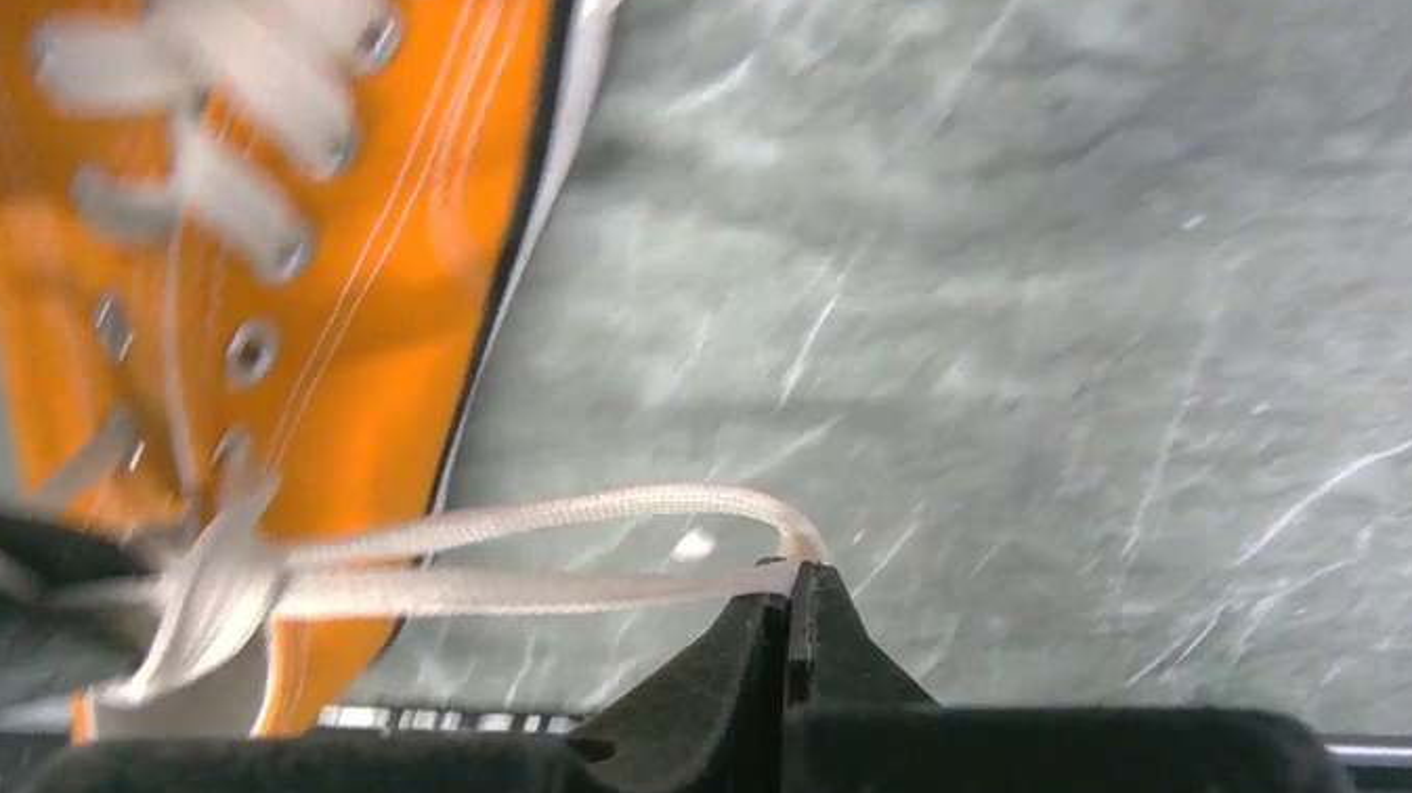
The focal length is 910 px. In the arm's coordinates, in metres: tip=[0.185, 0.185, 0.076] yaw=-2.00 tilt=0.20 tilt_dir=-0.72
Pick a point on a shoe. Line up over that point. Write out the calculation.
Shoe: pixel (267, 147)
Going straight down, the gripper lands at: (795, 360)
Offset right in the image ≈ -0.068 m
Offset up in the image ≈ 0.068 m
Image right, in the arm's axes = (cos(yaw), sin(yaw)) = (cos(-2.00), sin(-2.00)) = (-0.416, -0.909)
Image up, in the arm's axes = (-sin(yaw), cos(yaw)) = (0.909, -0.416)
Move = offset right * image right + offset up * image up = -0.068 * (-0.416, -0.909) + 0.068 * (0.909, -0.416) = (0.090, 0.034) m
Goal = tip + move = (0.185, 0.185) + (0.090, 0.034) = (0.275, 0.219) m
Distance to move = sqrt(0.090^2 + 0.034^2) = 0.096 m
Lined up before the move (within 0.02 m)? 0.096 >= 0.02, so no
